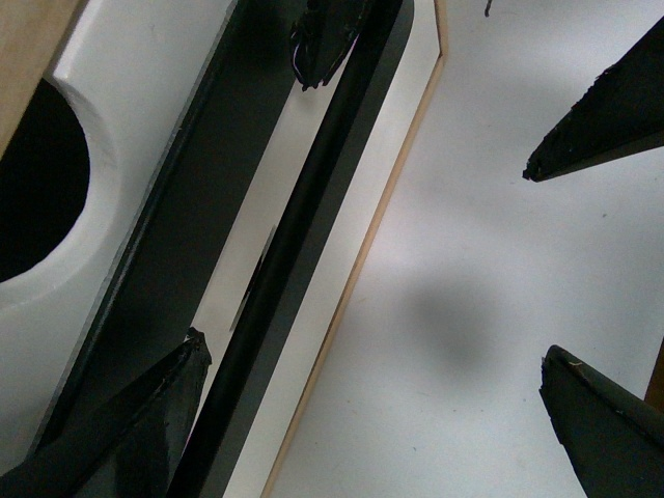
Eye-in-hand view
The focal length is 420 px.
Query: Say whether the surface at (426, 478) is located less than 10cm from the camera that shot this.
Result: no
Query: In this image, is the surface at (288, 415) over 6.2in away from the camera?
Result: yes
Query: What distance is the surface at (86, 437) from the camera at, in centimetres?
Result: around 6.7cm
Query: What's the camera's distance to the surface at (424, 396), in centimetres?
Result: around 23.0cm
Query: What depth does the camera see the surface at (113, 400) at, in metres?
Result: around 0.075m
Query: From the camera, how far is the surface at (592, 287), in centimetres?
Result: around 21.8cm
